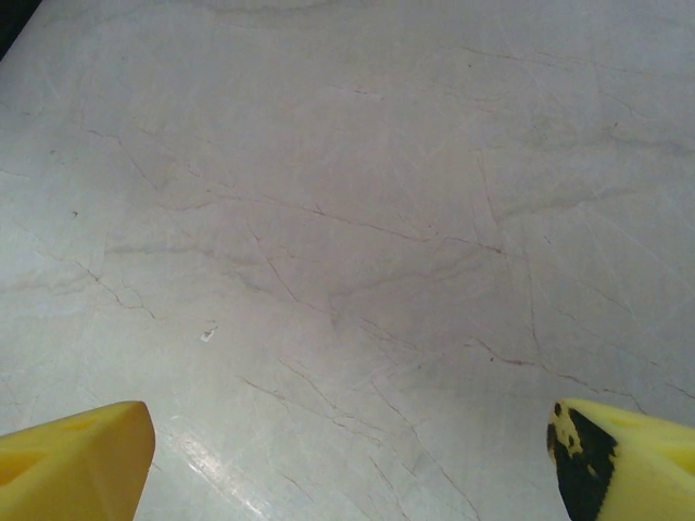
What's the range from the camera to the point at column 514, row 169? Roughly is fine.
220 millimetres

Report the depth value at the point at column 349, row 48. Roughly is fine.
268 millimetres

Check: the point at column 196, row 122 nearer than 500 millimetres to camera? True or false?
true

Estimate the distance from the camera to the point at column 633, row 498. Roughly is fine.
67 millimetres

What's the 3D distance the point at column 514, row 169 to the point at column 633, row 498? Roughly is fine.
180 millimetres

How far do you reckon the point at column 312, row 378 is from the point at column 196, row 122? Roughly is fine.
184 millimetres

